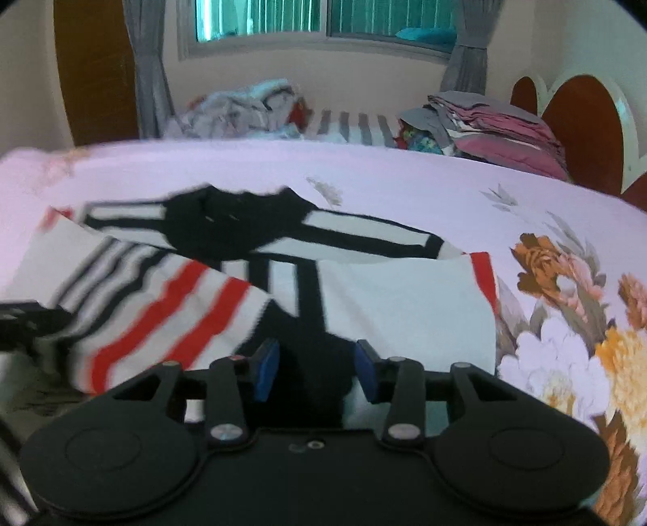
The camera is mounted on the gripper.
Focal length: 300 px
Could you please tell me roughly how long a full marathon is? About 42.2 kilometres.
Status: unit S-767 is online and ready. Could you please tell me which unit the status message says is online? The unit that is online is S-767.
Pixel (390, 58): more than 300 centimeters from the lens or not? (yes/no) No
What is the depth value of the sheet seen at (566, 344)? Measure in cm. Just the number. 18.1
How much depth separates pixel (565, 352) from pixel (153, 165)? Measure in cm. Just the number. 19.7
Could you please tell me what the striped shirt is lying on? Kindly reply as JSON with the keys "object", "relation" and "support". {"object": "striped shirt", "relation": "on", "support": "bed with a floral sheet"}
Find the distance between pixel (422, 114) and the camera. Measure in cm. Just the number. 104.6
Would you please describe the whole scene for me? A black gripper is in the foreground, facing a bed covered with a pale sheet with a floral print. A garment with black, white and red parts is spread out on the bed. Behind it are piles of folded or bunched fabric, and a window with grey curtains on either side.
